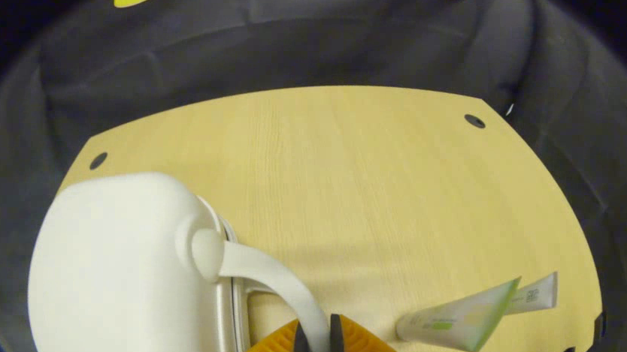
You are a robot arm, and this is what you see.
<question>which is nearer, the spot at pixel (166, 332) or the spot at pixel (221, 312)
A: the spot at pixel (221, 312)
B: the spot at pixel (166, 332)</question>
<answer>B</answer>
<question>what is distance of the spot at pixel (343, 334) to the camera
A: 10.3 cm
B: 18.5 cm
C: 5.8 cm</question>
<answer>A</answer>
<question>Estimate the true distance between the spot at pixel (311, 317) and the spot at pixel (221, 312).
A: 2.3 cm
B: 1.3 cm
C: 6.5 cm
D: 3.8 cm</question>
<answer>C</answer>
